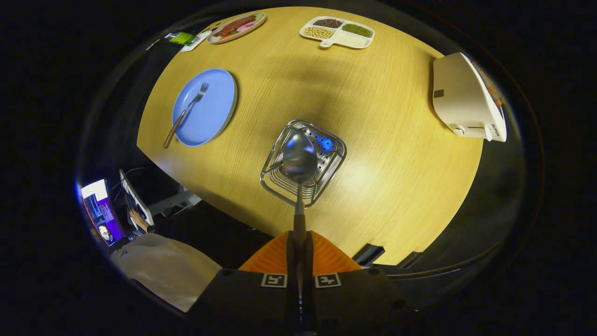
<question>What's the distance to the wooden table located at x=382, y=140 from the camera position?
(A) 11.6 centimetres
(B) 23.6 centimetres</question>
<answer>(B)</answer>
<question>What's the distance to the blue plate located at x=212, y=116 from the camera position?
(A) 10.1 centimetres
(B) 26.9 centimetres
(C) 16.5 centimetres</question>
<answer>(B)</answer>
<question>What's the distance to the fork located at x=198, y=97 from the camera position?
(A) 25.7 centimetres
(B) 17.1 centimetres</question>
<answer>(A)</answer>
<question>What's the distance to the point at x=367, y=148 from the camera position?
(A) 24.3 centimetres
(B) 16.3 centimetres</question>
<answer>(A)</answer>
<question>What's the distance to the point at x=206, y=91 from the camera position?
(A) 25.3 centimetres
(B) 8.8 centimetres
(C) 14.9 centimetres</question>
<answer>(A)</answer>
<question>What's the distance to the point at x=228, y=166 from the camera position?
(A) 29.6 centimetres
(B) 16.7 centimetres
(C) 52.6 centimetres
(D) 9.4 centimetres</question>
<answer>(A)</answer>
